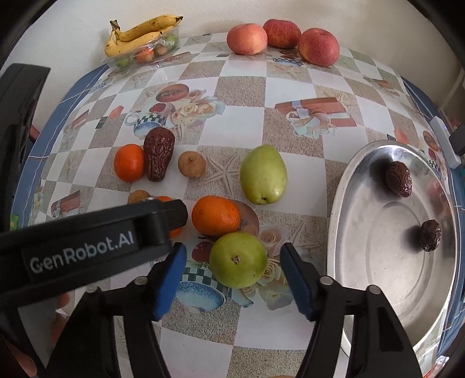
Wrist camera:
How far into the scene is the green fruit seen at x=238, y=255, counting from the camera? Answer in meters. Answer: 0.096 meters
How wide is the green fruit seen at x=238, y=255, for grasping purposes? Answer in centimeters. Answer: 3.5 centimeters
